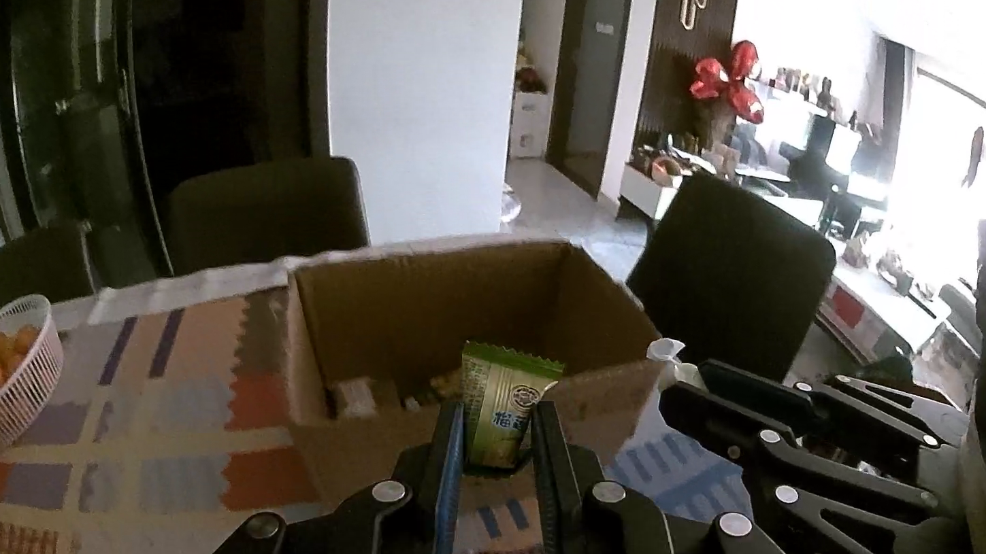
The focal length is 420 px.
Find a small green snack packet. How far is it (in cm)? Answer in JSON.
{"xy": [503, 384], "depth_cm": 12.3}
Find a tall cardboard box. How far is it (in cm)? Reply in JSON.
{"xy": [383, 313], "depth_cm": 33.3}
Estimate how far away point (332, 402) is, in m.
0.351
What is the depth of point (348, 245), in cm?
71.0
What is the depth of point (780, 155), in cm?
285.5
